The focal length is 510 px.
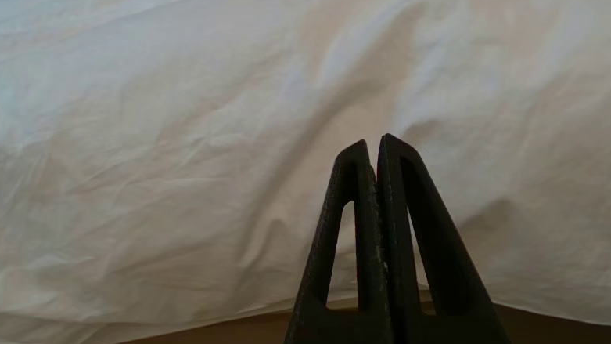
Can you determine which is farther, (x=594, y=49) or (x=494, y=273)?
(x=494, y=273)

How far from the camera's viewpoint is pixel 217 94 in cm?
38.2

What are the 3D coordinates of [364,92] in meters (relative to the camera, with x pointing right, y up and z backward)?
(0.044, 0.059, -0.378)

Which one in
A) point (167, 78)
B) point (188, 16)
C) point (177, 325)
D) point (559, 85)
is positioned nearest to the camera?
point (559, 85)

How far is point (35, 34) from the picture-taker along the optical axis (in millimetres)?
449

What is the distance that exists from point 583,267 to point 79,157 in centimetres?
39.4

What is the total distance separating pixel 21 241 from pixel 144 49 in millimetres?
179

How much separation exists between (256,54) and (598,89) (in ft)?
0.807

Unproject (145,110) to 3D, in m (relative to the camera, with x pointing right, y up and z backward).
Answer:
(-0.118, 0.046, -0.385)

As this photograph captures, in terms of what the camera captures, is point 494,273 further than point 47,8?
No

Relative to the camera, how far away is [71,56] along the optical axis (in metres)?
0.417

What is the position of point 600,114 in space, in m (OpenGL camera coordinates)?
(0.206, 0.040, -0.348)

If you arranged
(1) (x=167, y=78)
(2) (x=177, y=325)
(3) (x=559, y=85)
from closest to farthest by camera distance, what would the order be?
(3) (x=559, y=85) → (1) (x=167, y=78) → (2) (x=177, y=325)

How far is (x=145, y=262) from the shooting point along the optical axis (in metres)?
0.403

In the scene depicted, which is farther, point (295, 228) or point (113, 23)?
point (113, 23)

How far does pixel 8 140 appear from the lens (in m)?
0.391

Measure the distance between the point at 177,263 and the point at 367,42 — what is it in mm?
224

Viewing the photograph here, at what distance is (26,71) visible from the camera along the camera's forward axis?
41.3cm

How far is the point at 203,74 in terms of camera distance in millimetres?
387

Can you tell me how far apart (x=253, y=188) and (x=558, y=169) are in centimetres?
22.1

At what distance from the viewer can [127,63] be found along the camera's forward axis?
1.312 ft

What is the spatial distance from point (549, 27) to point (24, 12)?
1.481 feet

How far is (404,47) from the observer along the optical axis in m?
0.379
